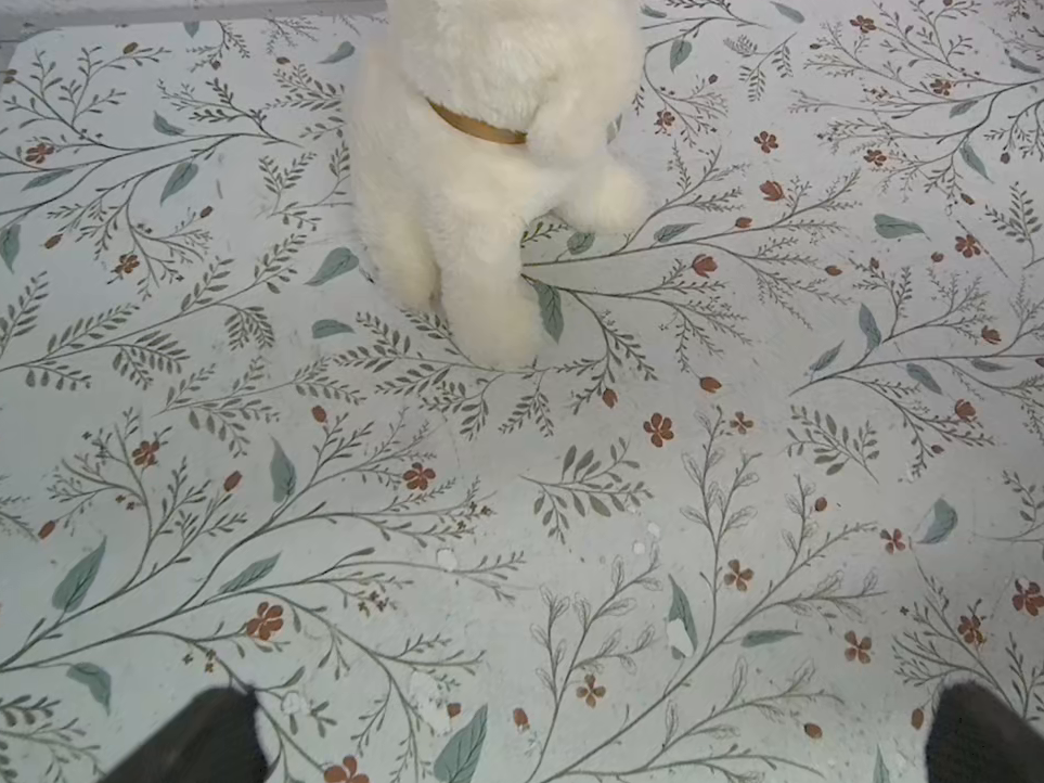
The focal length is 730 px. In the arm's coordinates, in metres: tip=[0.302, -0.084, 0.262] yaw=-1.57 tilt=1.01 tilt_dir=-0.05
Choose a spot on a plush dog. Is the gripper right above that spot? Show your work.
Plush dog: at (500, 87)
Spot straight below the gripper: (569, 761)
Offset right in the picture ≈ -0.037 m
Offset up in the picture ≈ 0.209 m
Picture right, in the arm's axes = (cos(yaw), sin(yaw)) = (cos(-1.57), sin(-1.57)) = (0.001, -1.000)
Picture up, in the arm's axes = (-sin(yaw), cos(yaw)) = (1.000, 0.001)
Move = offset right * picture right + offset up * picture up = -0.037 * (0.001, -1.000) + 0.209 * (1.000, 0.001) = (0.209, 0.037) m
Target = tip + move = (0.302, -0.084) + (0.209, 0.037) = (0.511, -0.047) m
Distance to move = sqrt(0.209^2 + 0.037^2) = 0.212 m
Lined up (within 0.02 m)? 0.212 >= 0.02, so no
